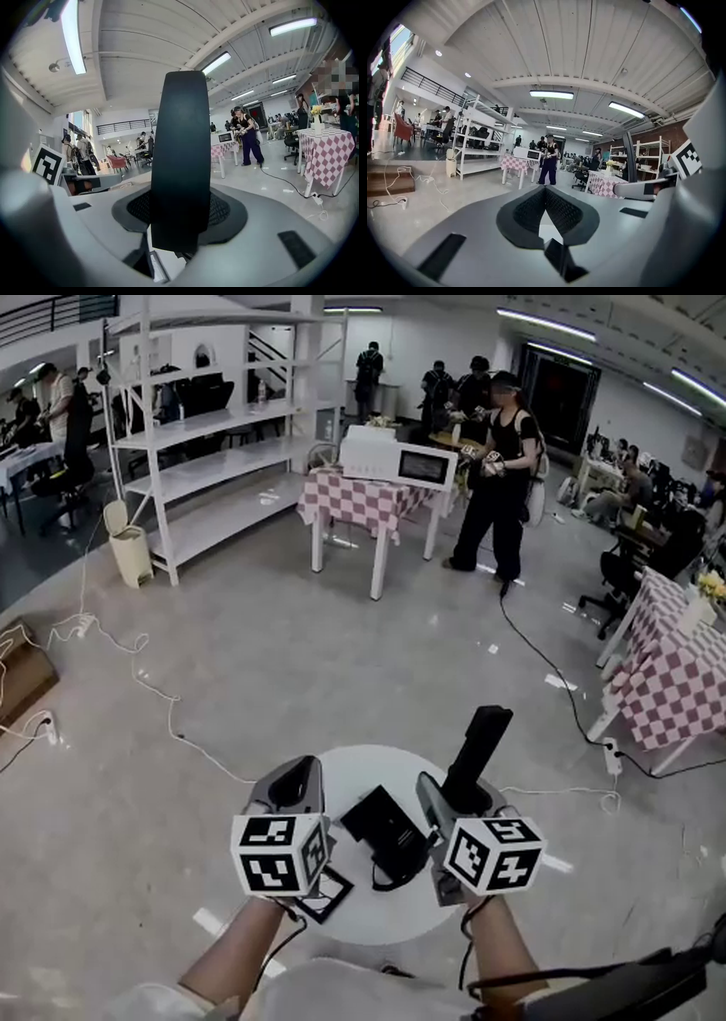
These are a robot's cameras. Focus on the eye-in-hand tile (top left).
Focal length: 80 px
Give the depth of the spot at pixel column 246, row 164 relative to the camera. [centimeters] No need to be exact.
I'd say 186 centimeters.
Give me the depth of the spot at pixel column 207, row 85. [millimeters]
It's roughly 3021 millimeters from the lens.
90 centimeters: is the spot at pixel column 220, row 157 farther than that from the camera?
yes
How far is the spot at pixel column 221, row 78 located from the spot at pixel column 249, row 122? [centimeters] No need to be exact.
It's about 209 centimeters.
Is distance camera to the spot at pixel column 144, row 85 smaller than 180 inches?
yes
